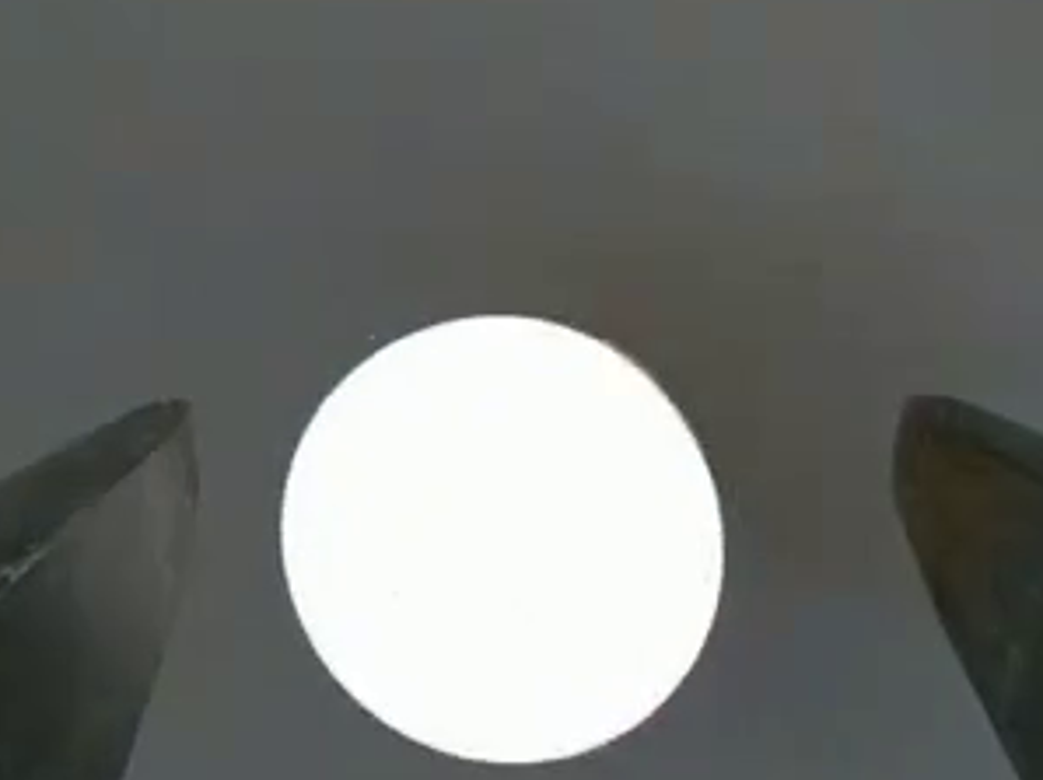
1. what depth is the white cap near (502, 540) at
Measure in metres. Leave out the unit.
0.118
2. Not the length, the width: how wide is the white cap near (502, 540) (metres)? Leave out the unit.
0.046
